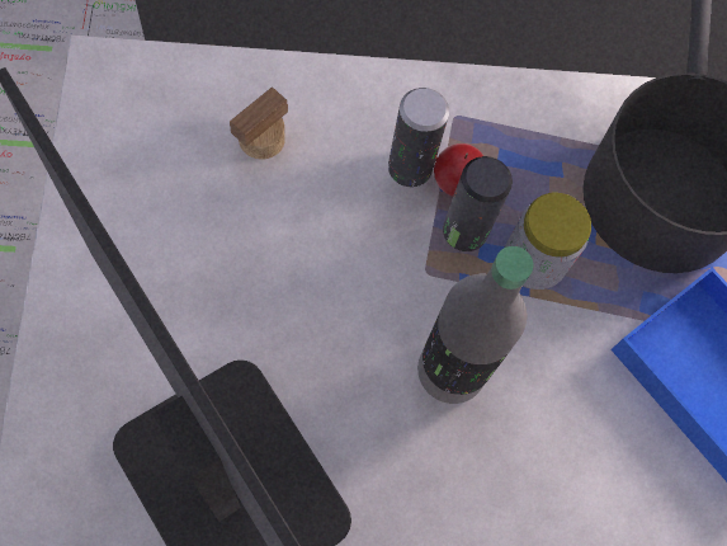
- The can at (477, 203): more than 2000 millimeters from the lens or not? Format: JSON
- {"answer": false}
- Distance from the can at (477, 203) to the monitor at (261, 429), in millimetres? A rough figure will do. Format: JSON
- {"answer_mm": 322}
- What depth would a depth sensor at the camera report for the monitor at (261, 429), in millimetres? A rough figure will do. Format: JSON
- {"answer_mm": 931}
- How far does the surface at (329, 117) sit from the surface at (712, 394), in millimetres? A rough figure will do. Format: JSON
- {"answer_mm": 545}
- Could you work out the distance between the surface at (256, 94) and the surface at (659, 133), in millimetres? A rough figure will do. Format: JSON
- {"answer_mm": 496}
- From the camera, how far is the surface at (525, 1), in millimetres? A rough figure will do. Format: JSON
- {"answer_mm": 1479}
